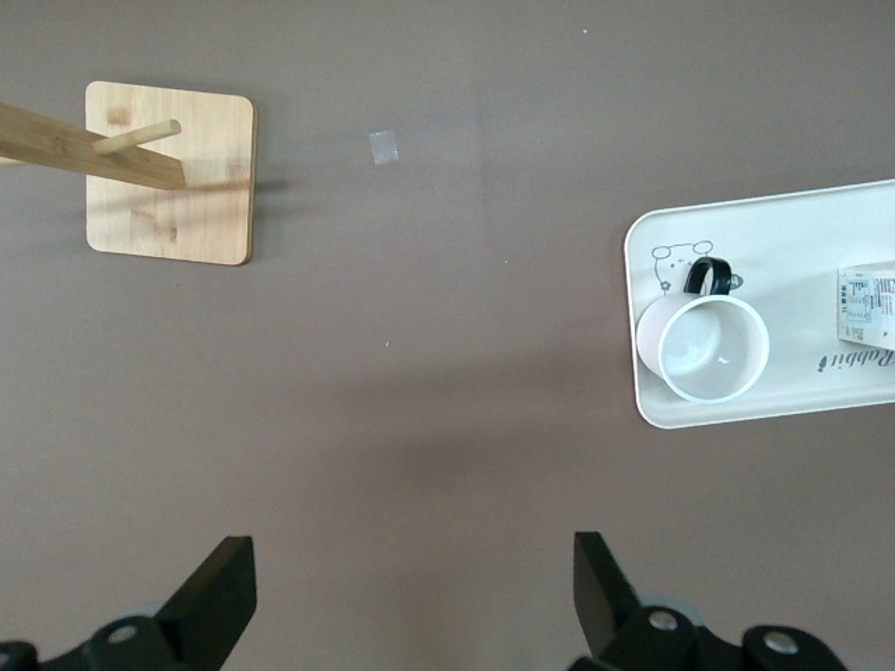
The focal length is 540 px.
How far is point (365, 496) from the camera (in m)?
0.569
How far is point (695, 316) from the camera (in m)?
0.539
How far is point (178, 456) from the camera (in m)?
0.566
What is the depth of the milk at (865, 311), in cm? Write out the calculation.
True size: about 7.6 cm
Endpoints: (865, 264), (865, 345)
Size in the image = 345 - 264 = 81 px
Depth = focal length * true size / size in the image = 540 * 7.6 / 81 = 50.7 cm
